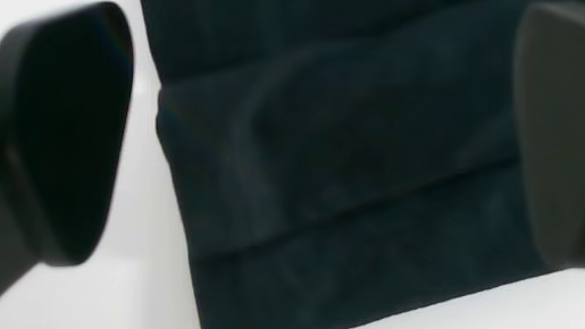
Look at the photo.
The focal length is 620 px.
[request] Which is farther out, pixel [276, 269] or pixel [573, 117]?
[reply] pixel [276, 269]
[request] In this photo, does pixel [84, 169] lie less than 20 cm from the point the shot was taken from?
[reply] yes
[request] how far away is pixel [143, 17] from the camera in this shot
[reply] about 21.8 cm
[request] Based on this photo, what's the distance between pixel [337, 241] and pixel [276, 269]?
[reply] about 2.3 cm
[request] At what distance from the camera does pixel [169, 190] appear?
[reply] about 22.6 cm
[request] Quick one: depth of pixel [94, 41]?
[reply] about 9.3 cm
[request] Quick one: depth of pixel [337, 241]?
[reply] about 21.6 cm
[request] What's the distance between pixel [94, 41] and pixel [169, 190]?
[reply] about 13.6 cm
